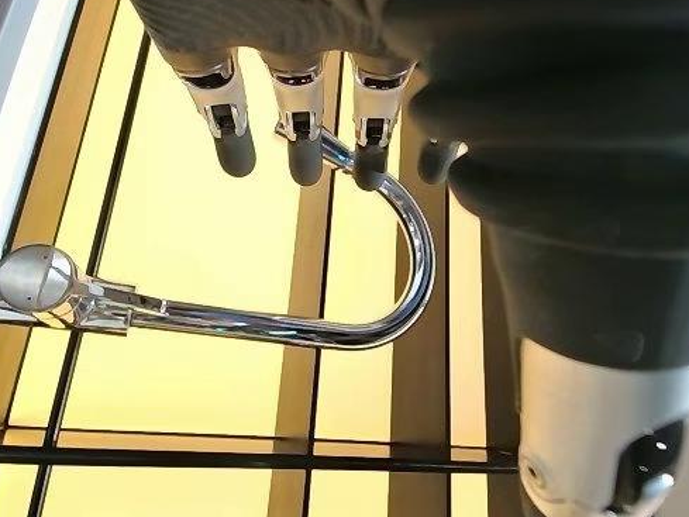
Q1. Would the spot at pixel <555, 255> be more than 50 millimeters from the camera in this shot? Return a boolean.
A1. True

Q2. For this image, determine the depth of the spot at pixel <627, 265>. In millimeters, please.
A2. About 64 millimeters from the camera.

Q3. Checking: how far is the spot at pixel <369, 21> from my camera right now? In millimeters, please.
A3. Looks like 65 millimeters.

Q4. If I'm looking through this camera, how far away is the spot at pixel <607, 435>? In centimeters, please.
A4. Somewhere near 8 centimeters.

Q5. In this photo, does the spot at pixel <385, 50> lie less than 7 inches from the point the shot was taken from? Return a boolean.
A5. True

